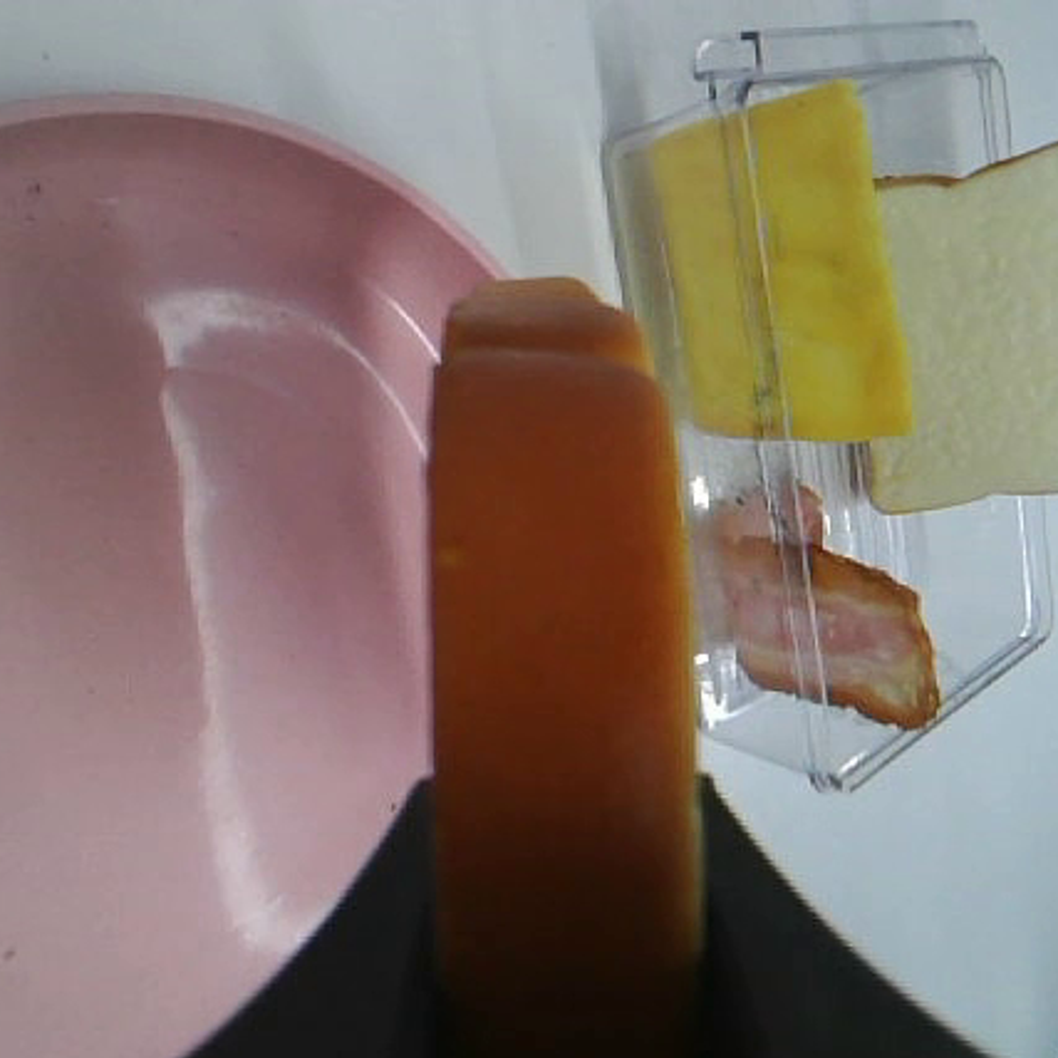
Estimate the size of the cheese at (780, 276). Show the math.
Real size ≈ 7.9 cm
Edges: (752, 108), (807, 438)
Size in the image = √((807 − 752)² + (438 − 108)²) = 335 px
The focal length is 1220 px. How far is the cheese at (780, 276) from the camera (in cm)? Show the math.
Distance = focal length × real size ÷ size in the image = 1220 × 7.9 ÷ 335 = 28.8 cm
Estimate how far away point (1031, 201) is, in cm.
35.6
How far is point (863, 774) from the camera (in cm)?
33.5
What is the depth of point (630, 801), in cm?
8.2
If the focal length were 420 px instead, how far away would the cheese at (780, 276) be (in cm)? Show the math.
Distance = focal length × real size ÷ size in the image = 420 × 7.9 ÷ 335 = 9.9 cm
